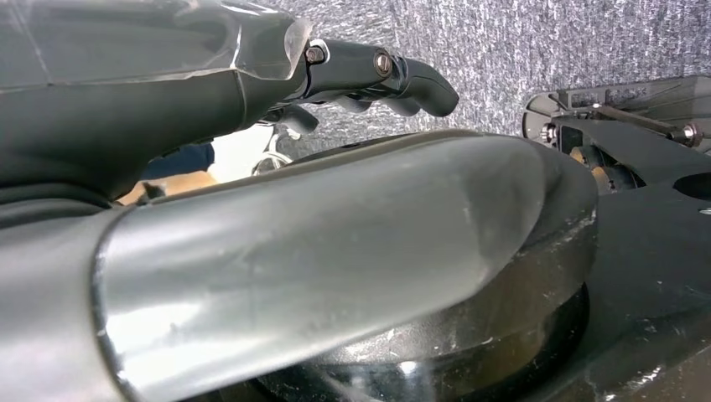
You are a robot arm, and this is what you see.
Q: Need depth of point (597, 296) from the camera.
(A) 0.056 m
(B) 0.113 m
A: (B) 0.113 m
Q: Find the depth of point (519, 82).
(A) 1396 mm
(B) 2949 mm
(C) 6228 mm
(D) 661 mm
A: (D) 661 mm
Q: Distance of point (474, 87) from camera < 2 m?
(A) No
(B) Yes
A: (B) Yes
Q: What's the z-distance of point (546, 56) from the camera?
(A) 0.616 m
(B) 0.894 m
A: (A) 0.616 m
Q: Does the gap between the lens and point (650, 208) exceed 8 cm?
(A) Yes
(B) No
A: (A) Yes
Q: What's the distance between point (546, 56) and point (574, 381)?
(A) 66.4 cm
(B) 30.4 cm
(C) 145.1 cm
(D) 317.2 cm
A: (A) 66.4 cm
